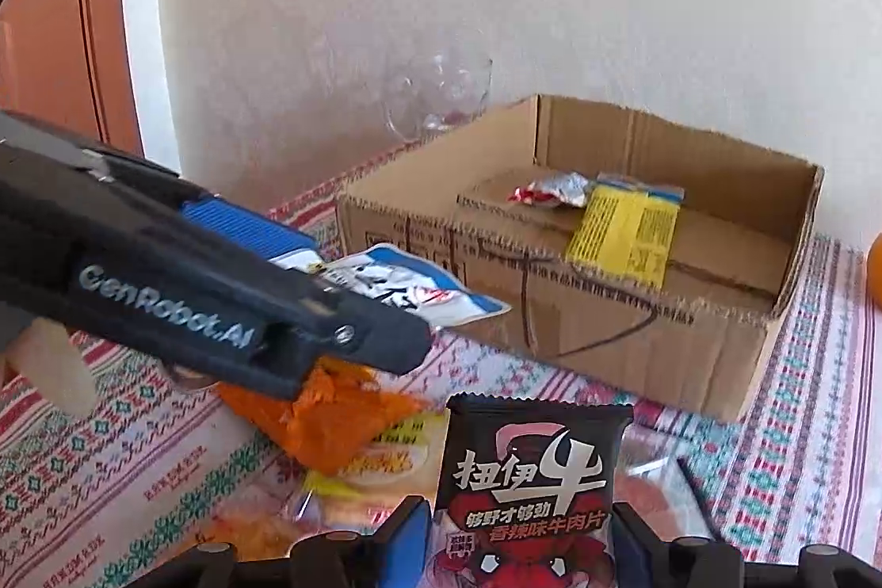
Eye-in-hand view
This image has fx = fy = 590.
- Is the black beef-slice packet under 24 mm wide? True or false?
- False
- To reach the shallow cardboard box at (695, 341), does the black beef-slice packet need to go left or right, judging by the image?
- Right
- In the frame, which way do you look from the shallow cardboard box at (695, 341) to find the black beef-slice packet: down or up?
- Down
- To end up at the black beef-slice packet, does the shallow cardboard box at (695, 341) have to move farther from the camera or closer to it?
- Closer
